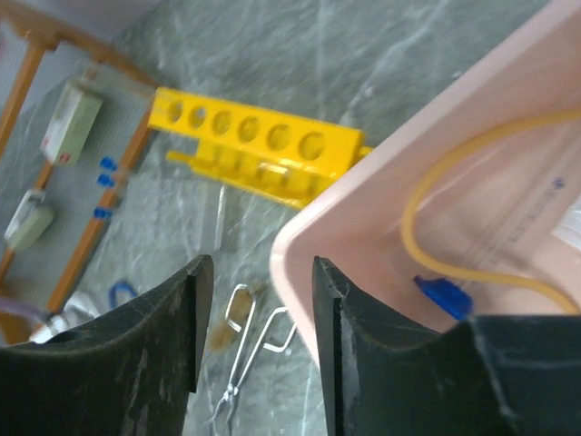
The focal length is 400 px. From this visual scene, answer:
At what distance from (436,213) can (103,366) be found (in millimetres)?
307

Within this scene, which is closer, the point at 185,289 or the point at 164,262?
the point at 185,289

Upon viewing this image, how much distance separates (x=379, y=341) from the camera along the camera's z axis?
0.066 meters

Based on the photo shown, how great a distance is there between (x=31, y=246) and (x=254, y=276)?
18.11 inches

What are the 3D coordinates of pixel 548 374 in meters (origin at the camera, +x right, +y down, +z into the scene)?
(0.021, 0.013, 0.033)

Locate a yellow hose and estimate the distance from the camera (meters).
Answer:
(441, 167), 0.246 meters

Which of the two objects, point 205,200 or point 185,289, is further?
point 205,200

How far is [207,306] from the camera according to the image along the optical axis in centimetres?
14.8

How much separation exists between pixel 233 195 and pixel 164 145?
139mm

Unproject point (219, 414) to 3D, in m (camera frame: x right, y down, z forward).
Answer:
(-0.080, 0.221, 0.440)

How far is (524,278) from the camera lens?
0.945 ft

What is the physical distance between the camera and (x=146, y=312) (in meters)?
0.090

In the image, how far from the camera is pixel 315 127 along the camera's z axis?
0.973 ft

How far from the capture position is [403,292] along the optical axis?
0.315 meters

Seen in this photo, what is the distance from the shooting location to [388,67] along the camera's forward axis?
1.201ft

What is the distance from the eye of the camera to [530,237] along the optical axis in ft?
0.971

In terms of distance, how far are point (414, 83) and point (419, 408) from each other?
346 mm

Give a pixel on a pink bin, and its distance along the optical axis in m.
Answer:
(358, 227), 0.282 m
